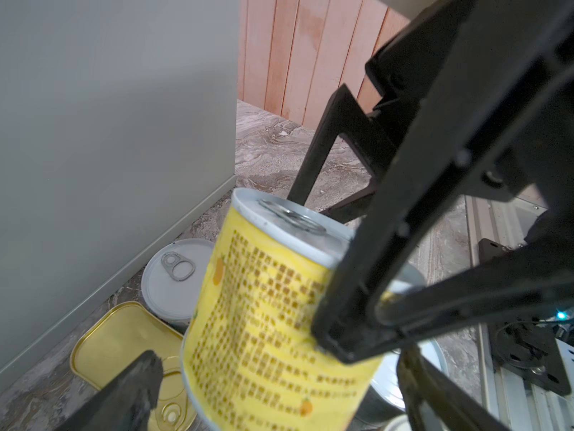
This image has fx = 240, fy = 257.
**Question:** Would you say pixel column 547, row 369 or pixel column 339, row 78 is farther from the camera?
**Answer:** Pixel column 339, row 78

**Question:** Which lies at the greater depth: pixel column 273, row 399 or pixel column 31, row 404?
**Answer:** Pixel column 31, row 404

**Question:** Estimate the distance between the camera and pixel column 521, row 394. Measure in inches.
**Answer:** Around 10.0 inches

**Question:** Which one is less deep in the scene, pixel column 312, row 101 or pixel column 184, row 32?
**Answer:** Pixel column 184, row 32

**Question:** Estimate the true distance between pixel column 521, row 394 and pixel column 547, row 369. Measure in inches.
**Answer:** Around 1.7 inches

